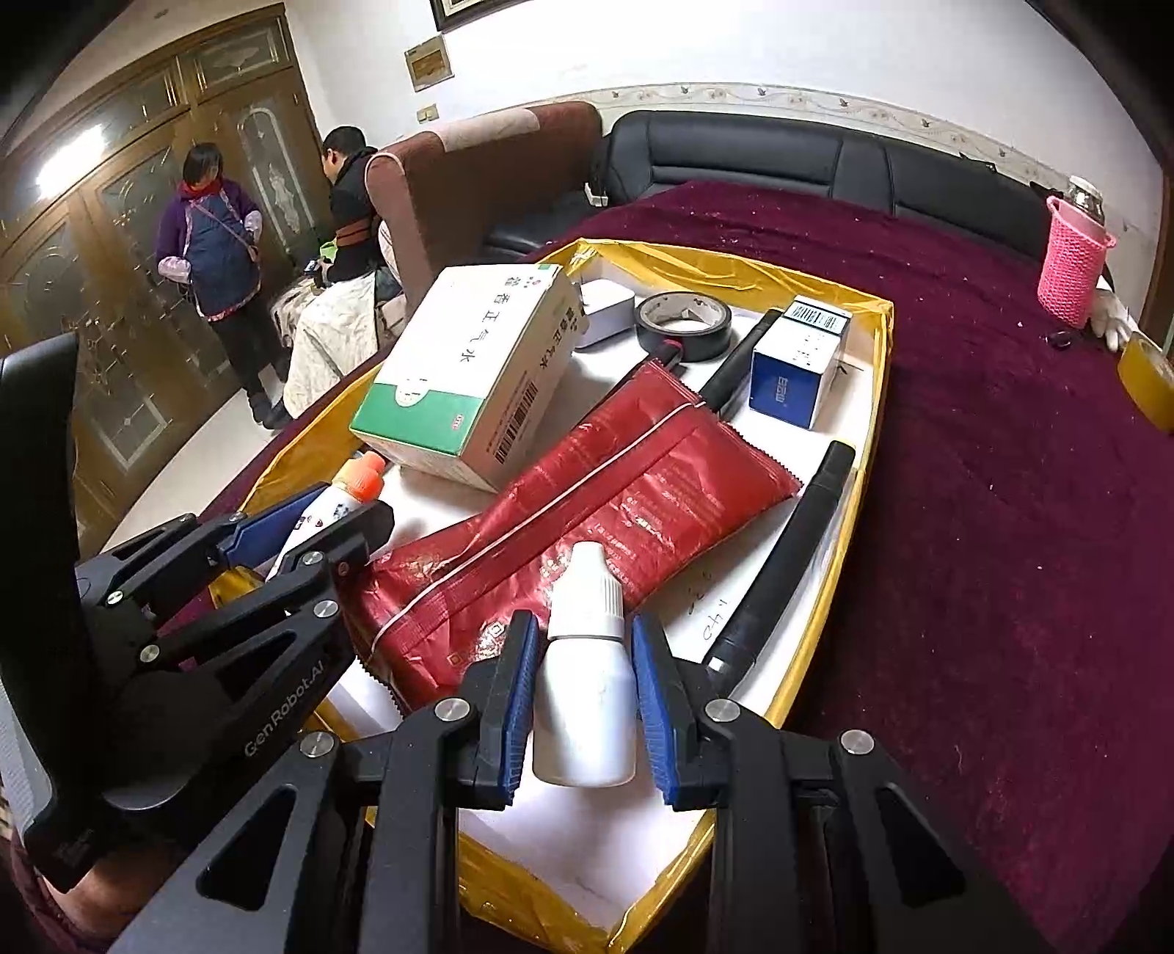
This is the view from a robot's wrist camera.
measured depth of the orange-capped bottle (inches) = 6.3
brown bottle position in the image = not in frame
